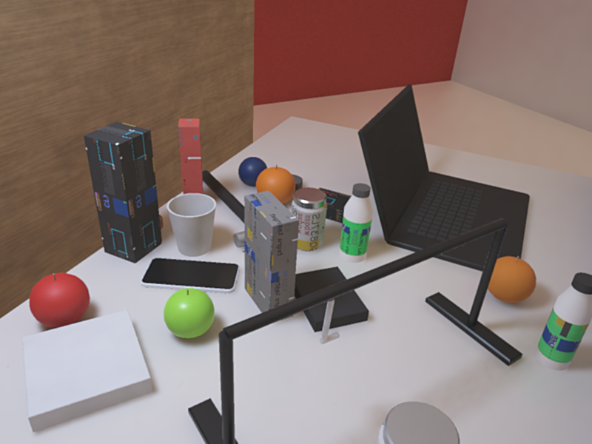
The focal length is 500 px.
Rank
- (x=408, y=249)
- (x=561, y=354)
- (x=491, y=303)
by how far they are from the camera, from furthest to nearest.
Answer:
(x=408, y=249) → (x=491, y=303) → (x=561, y=354)

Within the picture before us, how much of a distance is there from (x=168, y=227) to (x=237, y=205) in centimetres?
14.3

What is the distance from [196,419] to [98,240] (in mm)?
621

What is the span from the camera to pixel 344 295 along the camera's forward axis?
2.569 feet

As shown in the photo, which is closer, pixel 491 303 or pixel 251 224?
pixel 251 224

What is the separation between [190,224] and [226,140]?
698 millimetres

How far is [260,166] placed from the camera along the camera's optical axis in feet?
3.58

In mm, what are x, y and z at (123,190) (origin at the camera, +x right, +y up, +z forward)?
(-273, 50, 787)

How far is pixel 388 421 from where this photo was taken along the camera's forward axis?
45.9 centimetres

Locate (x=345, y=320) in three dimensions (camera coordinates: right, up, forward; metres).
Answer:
(0.074, -0.149, 0.749)

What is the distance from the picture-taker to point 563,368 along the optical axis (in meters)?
0.70

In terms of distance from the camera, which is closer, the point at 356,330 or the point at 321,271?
the point at 356,330

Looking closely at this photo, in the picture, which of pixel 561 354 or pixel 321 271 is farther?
pixel 321 271

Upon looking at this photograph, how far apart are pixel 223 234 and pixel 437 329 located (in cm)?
42.8

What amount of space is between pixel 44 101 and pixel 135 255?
315 millimetres

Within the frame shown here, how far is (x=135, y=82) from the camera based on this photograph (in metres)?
1.07

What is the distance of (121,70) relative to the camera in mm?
1022

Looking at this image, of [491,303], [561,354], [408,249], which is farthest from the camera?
[408,249]

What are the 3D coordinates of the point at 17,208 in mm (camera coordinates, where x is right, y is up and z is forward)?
(-490, 24, 875)

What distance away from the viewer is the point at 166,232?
0.95 metres

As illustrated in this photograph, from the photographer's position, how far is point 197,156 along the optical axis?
0.95 metres

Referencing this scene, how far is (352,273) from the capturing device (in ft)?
2.85

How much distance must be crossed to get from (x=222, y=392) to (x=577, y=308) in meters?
0.47
